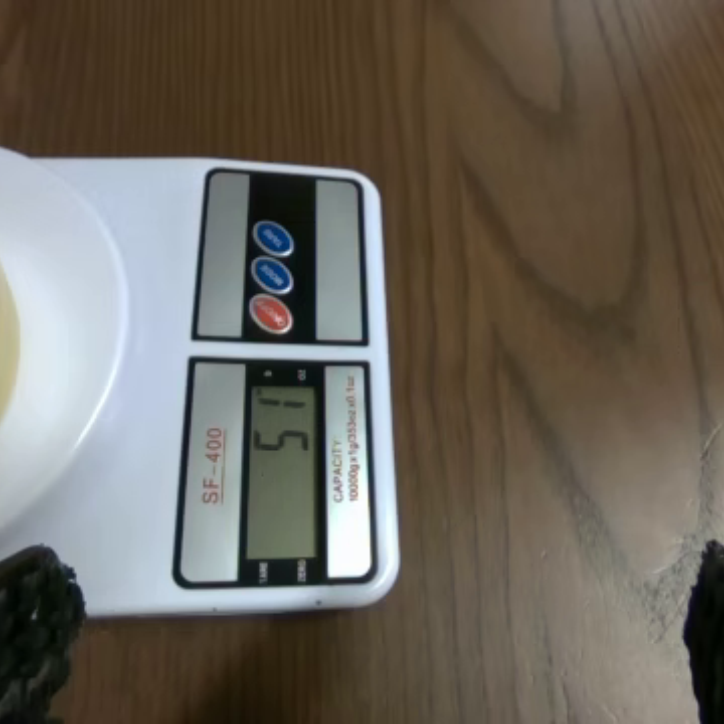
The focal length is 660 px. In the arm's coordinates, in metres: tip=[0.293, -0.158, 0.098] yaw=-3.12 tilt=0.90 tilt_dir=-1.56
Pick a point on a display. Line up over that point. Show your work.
Display: pixel (280, 441)
Where the gripper would land: (379, 633)
Offset right in the image ≈ -0.030 m
Offset up in the image ≈ 0.053 m
Image right, in the arm's axes = (cos(yaw), sin(yaw)) = (cos(-3.12), sin(-3.12)) = (-1.000, -0.022)
Image up, in the arm's axes = (-sin(yaw), cos(yaw)) = (0.022, -1.000)
Move = offset right × image right + offset up × image up = -0.030 × (-1.000, -0.022) + 0.053 × (0.022, -1.000) = (0.031, -0.052) m
Goal = tip + move = (0.293, -0.158) + (0.031, -0.052) = (0.324, -0.210) m
Length of the move = √(0.031² + (-0.052)²) = 0.061 m
Lined up before the move (within 0.02 m)? 0.061 ≥ 0.02, so no
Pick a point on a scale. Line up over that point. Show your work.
Scale: pixel (188, 461)
Where the gripper would land: (379, 633)
Offset right in the image ≈ -0.056 m
Offset up in the image ≈ 0.045 m
Image right, in the arm's axes = (cos(yaw), sin(yaw)) = (cos(-3.12), sin(-3.12)) = (-1.000, -0.022)
Image up, in the arm's axes = (-sin(yaw), cos(yaw)) = (0.022, -1.000)
Move = offset right × image right + offset up × image up = -0.056 × (-1.000, -0.022) + 0.045 × (0.022, -1.000) = (0.057, -0.044) m
Goal = tip + move = (0.293, -0.158) + (0.057, -0.044) = (0.350, -0.202) m
Length of the move = √(0.057² + (-0.044)²) = 0.072 m
Lined up before the move (within 0.02 m)? 0.072 ≥ 0.02, so no
